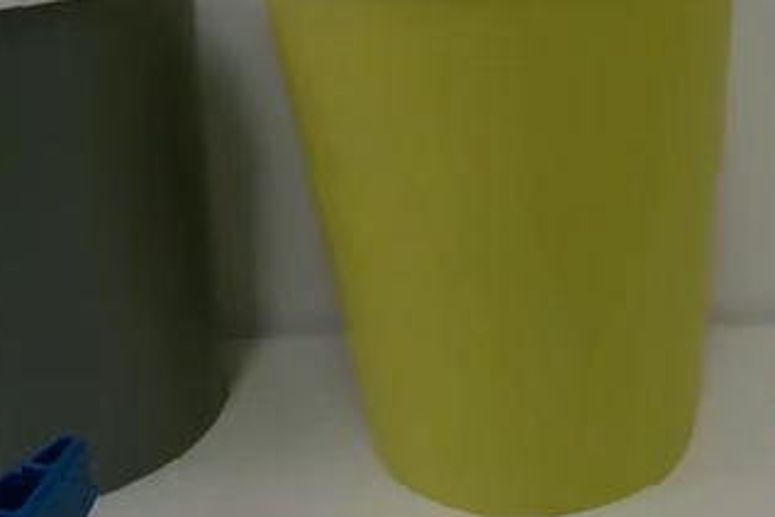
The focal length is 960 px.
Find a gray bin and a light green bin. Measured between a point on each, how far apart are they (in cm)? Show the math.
Gray bin: at (30, 225), depth: about 39.0 cm
Light green bin: at (503, 225), depth: about 35.0 cm
Gap in the image plane: about 19.1 cm
Depth gap = 39.0 - 35.0 = 4.0 cm
Total distance = sqrt(gap in the image plane^2 + depth gap^2) = sqrt(19.1^2 + 4.0^2) = 19.5 cm
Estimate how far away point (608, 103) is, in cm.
33.5
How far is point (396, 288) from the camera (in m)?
0.379
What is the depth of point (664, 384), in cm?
39.7
